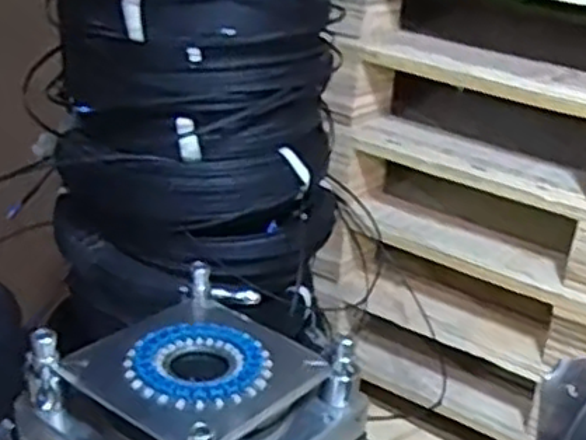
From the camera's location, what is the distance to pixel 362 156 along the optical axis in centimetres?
122.3

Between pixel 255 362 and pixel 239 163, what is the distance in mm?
324

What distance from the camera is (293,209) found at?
1043mm

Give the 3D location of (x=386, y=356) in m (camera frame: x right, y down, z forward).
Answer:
(0.143, 0.209, 1.242)

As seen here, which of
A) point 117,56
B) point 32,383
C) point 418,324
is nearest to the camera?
point 32,383

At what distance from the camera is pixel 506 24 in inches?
58.69

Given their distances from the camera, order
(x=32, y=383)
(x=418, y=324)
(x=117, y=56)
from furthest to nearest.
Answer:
1. (x=418, y=324)
2. (x=117, y=56)
3. (x=32, y=383)

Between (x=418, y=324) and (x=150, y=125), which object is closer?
(x=150, y=125)

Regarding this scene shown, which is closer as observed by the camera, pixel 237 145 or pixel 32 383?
pixel 32 383

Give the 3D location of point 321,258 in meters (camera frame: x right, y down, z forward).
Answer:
(0.044, 0.059, 1.235)

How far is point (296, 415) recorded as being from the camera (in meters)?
0.69

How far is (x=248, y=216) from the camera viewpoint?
0.99 metres

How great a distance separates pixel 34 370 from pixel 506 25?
1116mm

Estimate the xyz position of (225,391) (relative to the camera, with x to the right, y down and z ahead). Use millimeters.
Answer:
(-54, 139, 660)

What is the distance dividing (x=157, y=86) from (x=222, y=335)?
1.066 feet

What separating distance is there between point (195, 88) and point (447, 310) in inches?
18.80

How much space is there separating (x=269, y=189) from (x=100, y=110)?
21.0cm

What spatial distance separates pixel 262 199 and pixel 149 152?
0.458 feet

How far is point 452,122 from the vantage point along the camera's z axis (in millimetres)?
1262

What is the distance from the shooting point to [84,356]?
699mm

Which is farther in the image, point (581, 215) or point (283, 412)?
point (581, 215)

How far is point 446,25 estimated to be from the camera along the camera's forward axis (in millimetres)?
1504

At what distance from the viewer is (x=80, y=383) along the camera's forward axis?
0.69 meters
